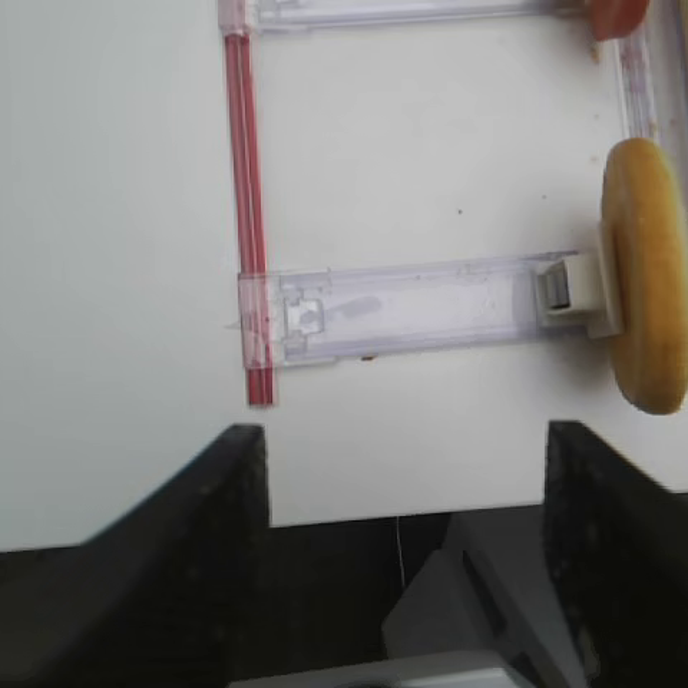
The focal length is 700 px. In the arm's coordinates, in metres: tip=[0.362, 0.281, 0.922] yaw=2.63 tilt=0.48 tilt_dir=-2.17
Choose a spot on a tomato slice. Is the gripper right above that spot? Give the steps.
Tomato slice: at (609, 22)
Where the gripper would land: (385, 420)
Error right in the image ≈ 0.086 m
Error up in the image ≈ 0.151 m
Image right, in the arm's axes = (cos(yaw), sin(yaw)) = (cos(2.63), sin(2.63)) = (-0.872, 0.490)
Image up, in the arm's axes = (-sin(yaw), cos(yaw)) = (-0.490, -0.872)
Move = error right × image right + error up × image up = 0.086 × (-0.872, 0.490) + 0.151 × (-0.490, -0.872) = (-0.149, -0.090) m
Target = tip + move = (0.362, 0.281) + (-0.149, -0.090) = (0.213, 0.191) m
Distance to move = √((-0.149)² + (-0.090)²) = 0.174 m
Lined up (within 0.02 m)? 0.174 ≥ 0.02, so no
